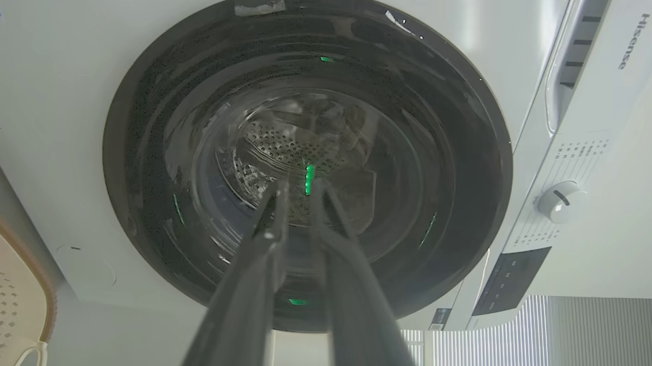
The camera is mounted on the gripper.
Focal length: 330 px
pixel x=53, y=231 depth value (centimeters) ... 53
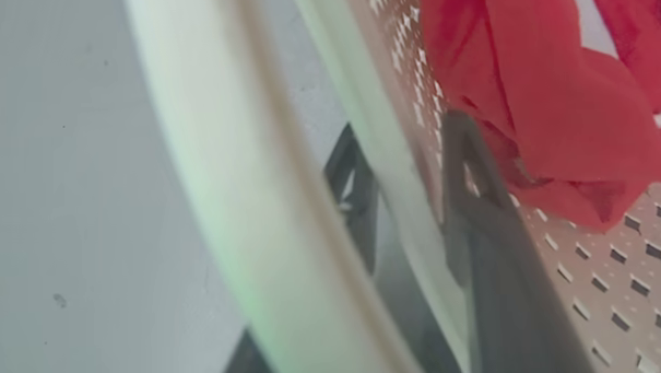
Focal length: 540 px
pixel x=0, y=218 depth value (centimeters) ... 54
